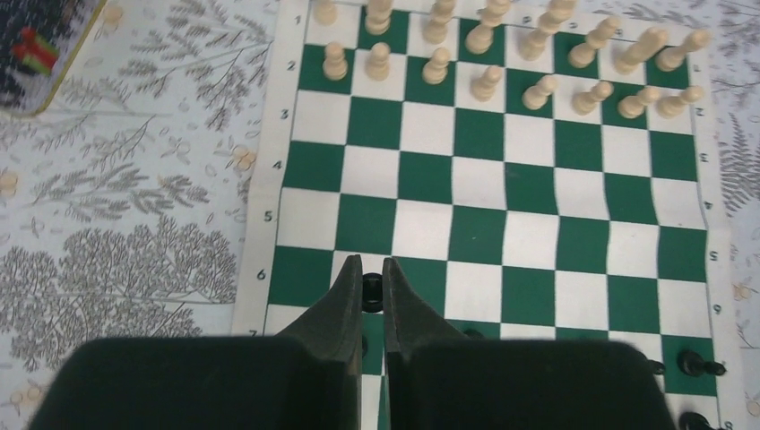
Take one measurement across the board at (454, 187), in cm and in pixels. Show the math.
True span: about 33.5 cm
Endpoints: (259, 155), (729, 232)
Apparent span = sqrt((729 - 259)^2 + (232 - 155)^2) = 476 px
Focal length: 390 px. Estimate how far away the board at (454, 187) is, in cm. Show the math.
Depth = focal length * true span / apparent span = 390 * 33.5 / 476 = 27.4 cm
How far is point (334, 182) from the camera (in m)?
0.26
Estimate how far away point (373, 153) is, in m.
0.26
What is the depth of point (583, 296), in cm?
25.6
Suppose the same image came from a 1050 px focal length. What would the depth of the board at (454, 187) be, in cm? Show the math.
Depth = focal length * true span / apparent span = 1050 * 33.5 / 476 = 73.9 cm
